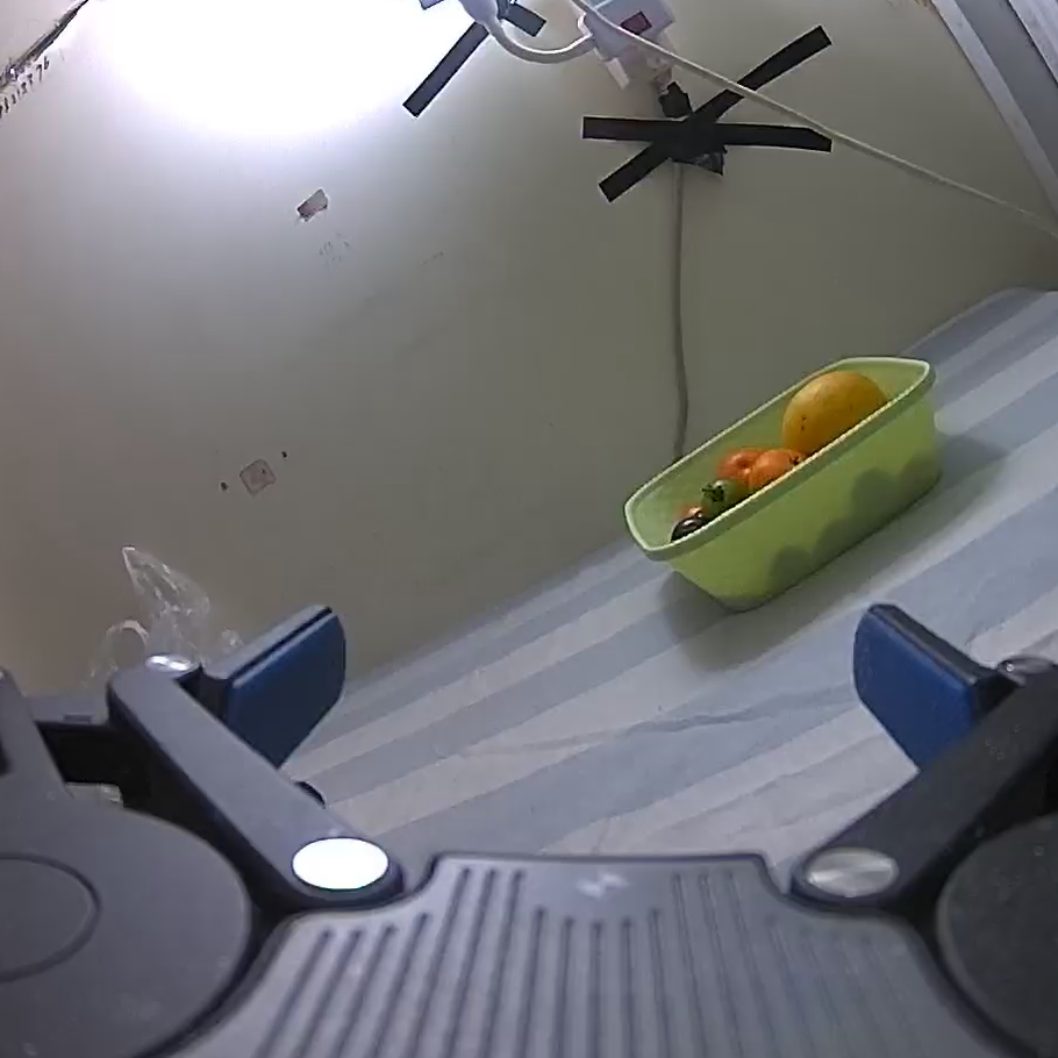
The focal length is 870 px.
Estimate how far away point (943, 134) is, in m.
0.687
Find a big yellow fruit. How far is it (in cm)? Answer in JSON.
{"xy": [838, 397], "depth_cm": 46.5}
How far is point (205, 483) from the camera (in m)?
0.803
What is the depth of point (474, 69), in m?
0.711
